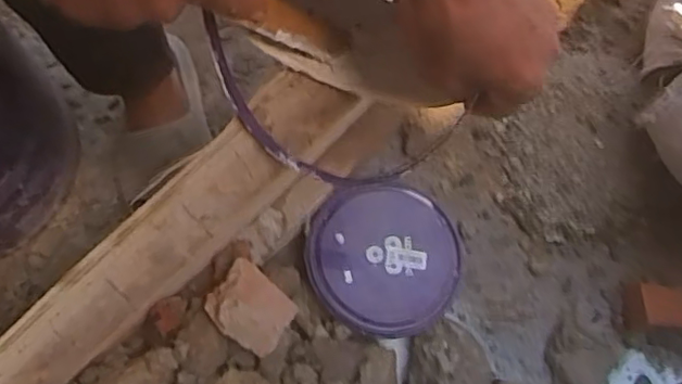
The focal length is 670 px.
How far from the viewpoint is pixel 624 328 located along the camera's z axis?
742 millimetres

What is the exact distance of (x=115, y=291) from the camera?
1.591 ft

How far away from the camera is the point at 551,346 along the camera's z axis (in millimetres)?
746

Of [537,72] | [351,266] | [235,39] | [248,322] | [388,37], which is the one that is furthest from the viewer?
[235,39]

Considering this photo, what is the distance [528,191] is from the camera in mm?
775

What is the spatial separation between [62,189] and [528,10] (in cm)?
59.9

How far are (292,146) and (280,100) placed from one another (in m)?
0.040

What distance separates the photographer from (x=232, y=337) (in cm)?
64.8

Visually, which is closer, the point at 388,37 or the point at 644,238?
the point at 388,37

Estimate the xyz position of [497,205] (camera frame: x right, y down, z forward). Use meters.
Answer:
(0.182, 0.016, 0.783)

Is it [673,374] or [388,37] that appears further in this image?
[673,374]

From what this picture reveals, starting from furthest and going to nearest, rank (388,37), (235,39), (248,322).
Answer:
(235,39) → (248,322) → (388,37)

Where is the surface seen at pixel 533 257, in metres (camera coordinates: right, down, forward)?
(0.221, 0.075, 0.774)

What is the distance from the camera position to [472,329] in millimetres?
765

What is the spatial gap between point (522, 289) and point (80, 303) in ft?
1.609

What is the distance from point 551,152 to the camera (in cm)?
76.0

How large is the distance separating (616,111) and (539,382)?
1.009ft

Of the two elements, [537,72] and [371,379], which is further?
[371,379]

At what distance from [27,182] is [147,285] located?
27.5cm

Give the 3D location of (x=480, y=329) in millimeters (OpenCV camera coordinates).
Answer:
(159, 156, 766)

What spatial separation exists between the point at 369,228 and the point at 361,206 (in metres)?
0.026

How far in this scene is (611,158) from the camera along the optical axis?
2.395 feet

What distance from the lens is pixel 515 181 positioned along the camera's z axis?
780mm
